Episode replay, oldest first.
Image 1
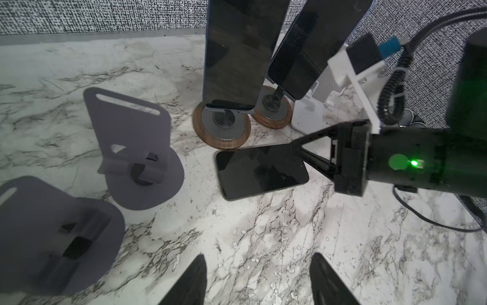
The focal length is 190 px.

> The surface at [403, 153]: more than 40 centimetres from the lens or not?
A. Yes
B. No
B
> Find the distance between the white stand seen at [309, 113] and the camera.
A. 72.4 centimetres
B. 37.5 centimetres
B
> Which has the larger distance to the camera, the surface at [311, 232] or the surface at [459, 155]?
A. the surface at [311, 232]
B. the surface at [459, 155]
A
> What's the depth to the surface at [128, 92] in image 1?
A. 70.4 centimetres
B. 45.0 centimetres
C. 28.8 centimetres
C
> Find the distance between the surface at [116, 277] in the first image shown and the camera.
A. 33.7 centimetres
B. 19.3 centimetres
B
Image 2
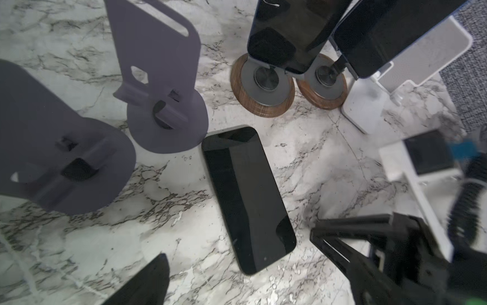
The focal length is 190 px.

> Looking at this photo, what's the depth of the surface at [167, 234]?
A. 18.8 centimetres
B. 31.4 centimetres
A
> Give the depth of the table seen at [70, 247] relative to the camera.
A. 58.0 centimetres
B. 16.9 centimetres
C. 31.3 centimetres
B
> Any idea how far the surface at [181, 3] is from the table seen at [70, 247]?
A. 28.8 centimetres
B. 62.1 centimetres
A
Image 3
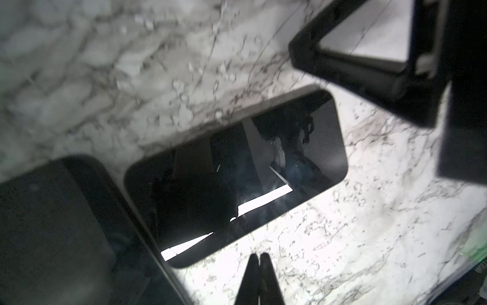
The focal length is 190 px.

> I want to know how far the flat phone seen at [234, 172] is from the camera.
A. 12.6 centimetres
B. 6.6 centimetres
A
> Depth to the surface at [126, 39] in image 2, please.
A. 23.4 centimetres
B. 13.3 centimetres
B
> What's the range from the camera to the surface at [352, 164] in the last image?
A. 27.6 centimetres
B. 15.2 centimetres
B
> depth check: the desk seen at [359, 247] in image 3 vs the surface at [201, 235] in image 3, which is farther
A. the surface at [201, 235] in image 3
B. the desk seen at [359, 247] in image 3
B
